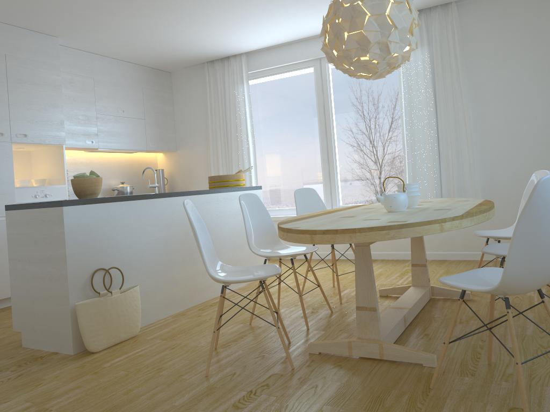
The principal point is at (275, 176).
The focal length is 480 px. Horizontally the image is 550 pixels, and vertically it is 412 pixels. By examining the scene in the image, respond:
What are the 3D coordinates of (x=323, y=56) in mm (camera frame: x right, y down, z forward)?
(585, -1456, 5787)

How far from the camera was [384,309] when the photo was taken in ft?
11.1

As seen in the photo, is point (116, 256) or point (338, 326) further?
point (116, 256)

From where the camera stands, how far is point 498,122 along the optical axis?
4838mm

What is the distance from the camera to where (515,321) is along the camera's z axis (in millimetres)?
2894

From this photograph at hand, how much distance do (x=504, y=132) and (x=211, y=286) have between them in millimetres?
3264

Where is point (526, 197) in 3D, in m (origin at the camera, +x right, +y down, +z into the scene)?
(1.86, 0.16, 3.52)

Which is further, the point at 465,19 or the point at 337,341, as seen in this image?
the point at 465,19

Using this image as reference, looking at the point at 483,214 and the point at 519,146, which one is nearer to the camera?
the point at 483,214

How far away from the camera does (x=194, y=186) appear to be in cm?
676

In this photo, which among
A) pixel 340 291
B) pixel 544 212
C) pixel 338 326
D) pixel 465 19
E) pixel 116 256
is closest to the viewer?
pixel 544 212

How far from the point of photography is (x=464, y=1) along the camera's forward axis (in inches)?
195

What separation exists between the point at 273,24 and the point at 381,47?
2.58 metres

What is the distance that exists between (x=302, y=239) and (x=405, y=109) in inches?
136

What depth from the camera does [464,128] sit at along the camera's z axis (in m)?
4.94

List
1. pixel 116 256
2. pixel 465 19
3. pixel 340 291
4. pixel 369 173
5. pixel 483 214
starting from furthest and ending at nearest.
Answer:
pixel 369 173
pixel 465 19
pixel 340 291
pixel 116 256
pixel 483 214

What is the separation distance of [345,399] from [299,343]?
2.58 feet

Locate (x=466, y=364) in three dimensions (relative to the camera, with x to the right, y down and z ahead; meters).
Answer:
(0.93, 0.91, 2.30)

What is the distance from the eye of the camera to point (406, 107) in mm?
5230

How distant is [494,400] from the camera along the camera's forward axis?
6.31 feet

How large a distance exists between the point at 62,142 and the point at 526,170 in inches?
188

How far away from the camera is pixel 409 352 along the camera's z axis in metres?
2.35

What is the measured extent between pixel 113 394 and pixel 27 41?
3.85 metres
